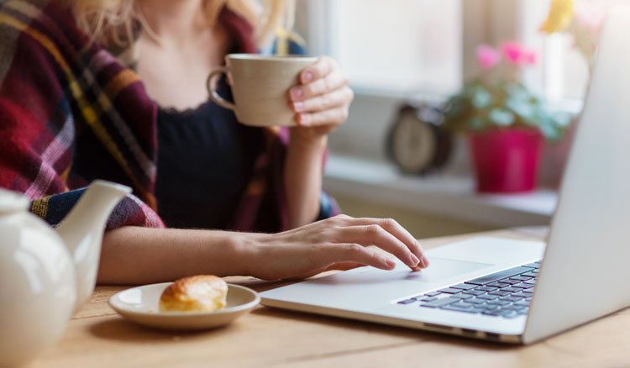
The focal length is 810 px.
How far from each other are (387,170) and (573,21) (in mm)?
1032

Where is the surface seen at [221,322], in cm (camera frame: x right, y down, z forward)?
(-8, 11, 66)

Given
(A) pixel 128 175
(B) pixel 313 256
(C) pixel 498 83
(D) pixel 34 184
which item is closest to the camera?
(B) pixel 313 256

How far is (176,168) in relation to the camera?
54.7 inches

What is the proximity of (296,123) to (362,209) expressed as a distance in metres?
1.25

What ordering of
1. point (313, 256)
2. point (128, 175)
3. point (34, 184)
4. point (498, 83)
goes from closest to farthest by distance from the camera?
point (313, 256) < point (34, 184) < point (128, 175) < point (498, 83)

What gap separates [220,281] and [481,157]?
1.32 metres

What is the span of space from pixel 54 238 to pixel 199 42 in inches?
37.6

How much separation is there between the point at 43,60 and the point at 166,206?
0.33m

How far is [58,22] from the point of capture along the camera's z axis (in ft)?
4.02

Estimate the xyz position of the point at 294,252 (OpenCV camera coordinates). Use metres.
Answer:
(-0.02, 0.07, 0.81)

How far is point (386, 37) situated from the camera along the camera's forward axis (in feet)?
8.20

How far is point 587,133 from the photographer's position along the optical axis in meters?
0.60

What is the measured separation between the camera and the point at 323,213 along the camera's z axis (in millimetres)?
1469

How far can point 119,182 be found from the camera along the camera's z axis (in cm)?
131

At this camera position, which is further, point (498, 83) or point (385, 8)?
point (385, 8)

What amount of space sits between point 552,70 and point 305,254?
141cm

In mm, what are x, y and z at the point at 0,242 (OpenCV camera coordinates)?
(-204, 38, 522)

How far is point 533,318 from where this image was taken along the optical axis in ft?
2.03

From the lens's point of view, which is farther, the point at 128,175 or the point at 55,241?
the point at 128,175

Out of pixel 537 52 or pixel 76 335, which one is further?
pixel 537 52

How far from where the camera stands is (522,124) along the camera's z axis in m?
1.84

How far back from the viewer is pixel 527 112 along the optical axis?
183 cm
